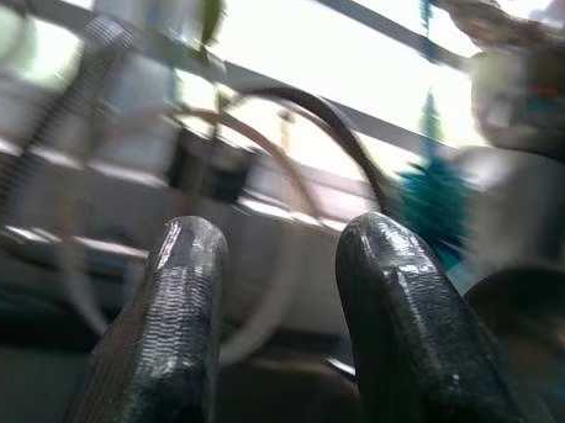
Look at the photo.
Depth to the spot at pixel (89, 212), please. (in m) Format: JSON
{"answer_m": 0.417}
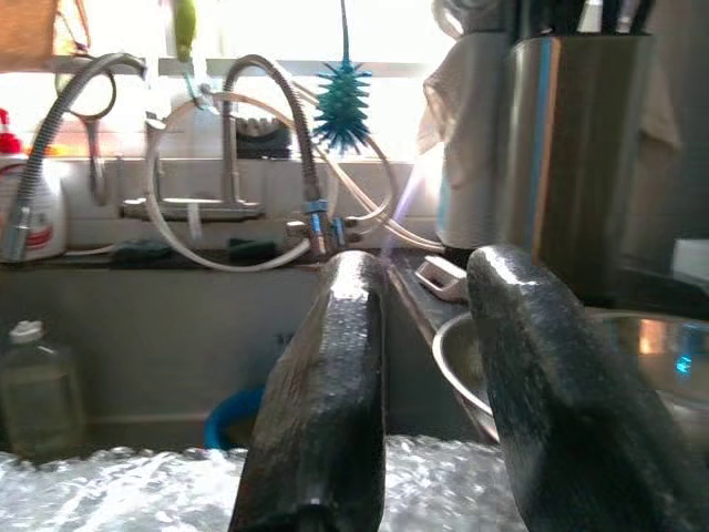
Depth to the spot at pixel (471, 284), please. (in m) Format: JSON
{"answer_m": 0.098}
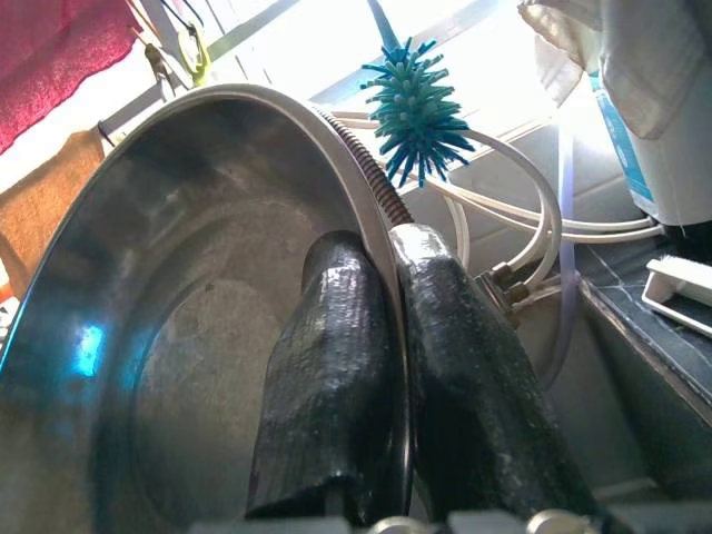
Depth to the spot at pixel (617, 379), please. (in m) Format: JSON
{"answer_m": 0.392}
